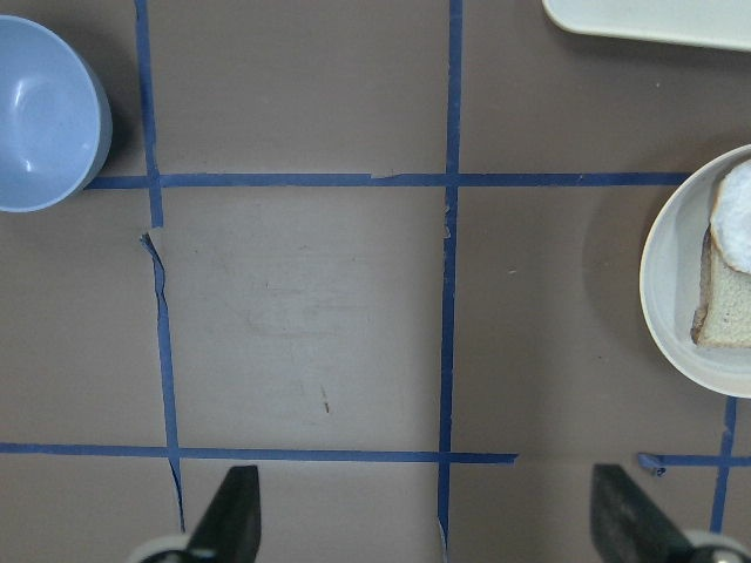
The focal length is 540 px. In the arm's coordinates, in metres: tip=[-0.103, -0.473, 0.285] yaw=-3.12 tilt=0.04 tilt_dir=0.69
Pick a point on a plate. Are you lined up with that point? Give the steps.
Plate: at (669, 283)
Where the gripper would land: (408, 303)
Gap right in the image ≈ 0.208 m
Gap up in the image ≈ 0.015 m
Image right, in the arm's axes = (cos(yaw), sin(yaw)) = (cos(-3.12), sin(-3.12)) = (-1.000, -0.022)
Image up, in the arm's axes = (-sin(yaw), cos(yaw)) = (0.022, -1.000)
Move = gap right × image right + gap up × image up = 0.208 × (-1.000, -0.022) + 0.015 × (0.022, -1.000) = (-0.208, -0.020) m
New position = tip + move = (-0.103, -0.473) + (-0.208, -0.020) = (-0.311, -0.493) m
Length of the move = √((-0.208)² + (-0.020)²) = 0.209 m
Lined up (within 0.02 m)? 0.209 ≥ 0.02, so no
